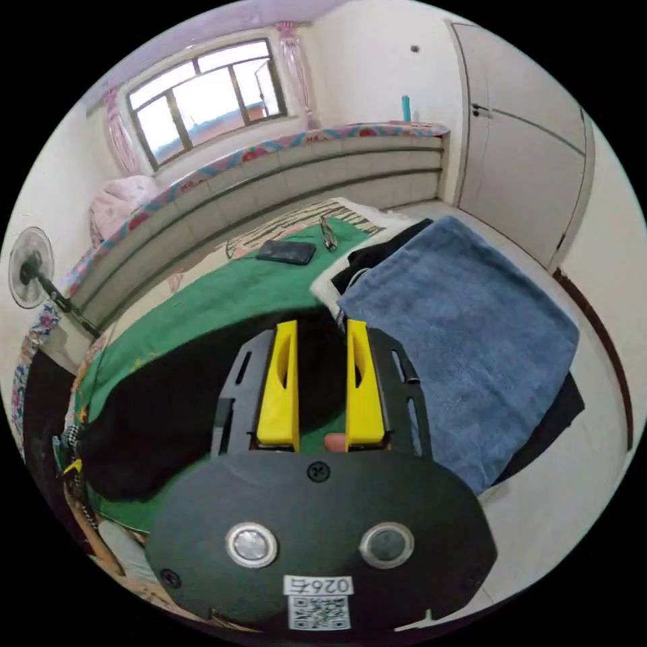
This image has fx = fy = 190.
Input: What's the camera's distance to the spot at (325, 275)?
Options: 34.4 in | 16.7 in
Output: 16.7 in
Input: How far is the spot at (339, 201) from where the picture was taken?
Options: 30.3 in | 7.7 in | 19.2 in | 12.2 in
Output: 30.3 in
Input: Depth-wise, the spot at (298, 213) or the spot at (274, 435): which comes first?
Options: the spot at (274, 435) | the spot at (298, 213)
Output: the spot at (274, 435)
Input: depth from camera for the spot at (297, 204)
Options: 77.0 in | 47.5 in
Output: 47.5 in
